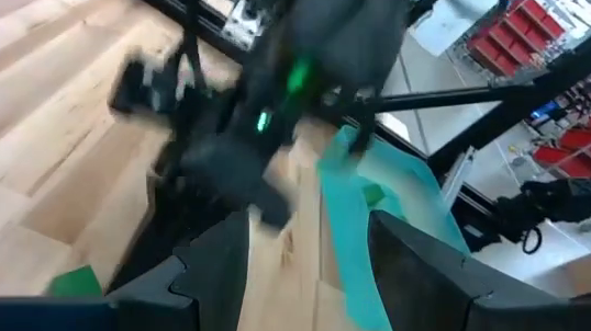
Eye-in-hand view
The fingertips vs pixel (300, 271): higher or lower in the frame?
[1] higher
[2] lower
1
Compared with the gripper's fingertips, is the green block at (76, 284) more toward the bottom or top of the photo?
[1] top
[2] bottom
2
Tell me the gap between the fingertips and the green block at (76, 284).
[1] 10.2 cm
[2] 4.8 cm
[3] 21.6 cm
3
